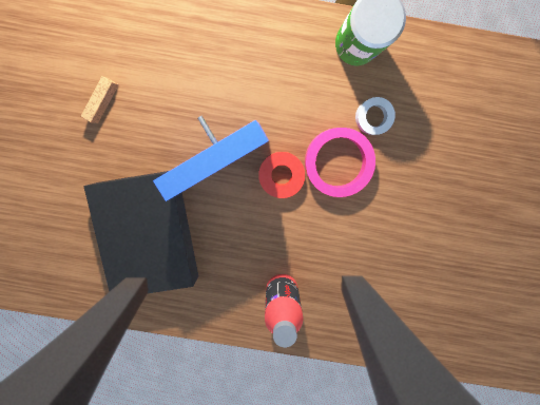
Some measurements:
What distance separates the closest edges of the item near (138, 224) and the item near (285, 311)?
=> ~4.4 inches
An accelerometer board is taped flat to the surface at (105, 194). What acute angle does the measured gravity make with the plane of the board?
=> ~90°
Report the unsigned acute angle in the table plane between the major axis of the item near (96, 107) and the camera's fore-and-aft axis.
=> ~30°
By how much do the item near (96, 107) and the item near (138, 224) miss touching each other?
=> ~3.5 inches
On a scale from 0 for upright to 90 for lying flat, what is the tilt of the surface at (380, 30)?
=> ~90°
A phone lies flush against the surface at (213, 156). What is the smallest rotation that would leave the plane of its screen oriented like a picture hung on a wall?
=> ~90°
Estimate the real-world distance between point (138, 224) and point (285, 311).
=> ~9.9 inches
